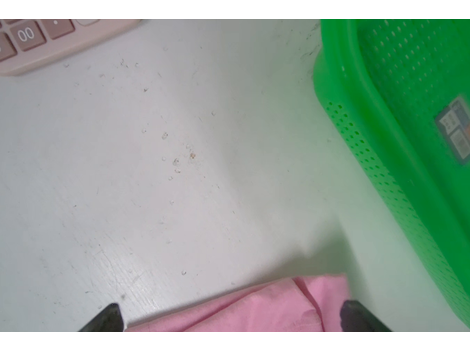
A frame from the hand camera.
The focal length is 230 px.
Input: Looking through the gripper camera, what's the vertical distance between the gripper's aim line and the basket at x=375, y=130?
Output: 5.6 cm up
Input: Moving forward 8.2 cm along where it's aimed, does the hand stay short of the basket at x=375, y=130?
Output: no
